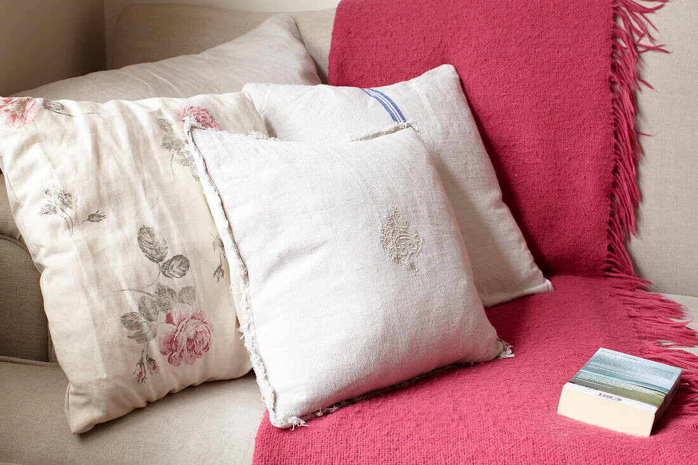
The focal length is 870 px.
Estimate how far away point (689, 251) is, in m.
1.784
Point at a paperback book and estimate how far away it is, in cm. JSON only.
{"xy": [619, 392], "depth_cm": 124.0}
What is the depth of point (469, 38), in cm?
182.8
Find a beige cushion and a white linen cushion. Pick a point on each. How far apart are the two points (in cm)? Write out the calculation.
Beige cushion: at (200, 69), depth ≈ 173.4 cm
White linen cushion: at (342, 264), depth ≈ 128.1 cm
Difference in the image plane ≈ 46.7 cm
Depth difference = 173.4 - 128.1 = 45.3 cm
Total distance = sqrt(difference in the image plane^2 + depth difference^2) = sqrt(46.7^2 + 45.3^2) = 65.1 cm
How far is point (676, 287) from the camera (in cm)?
181.6
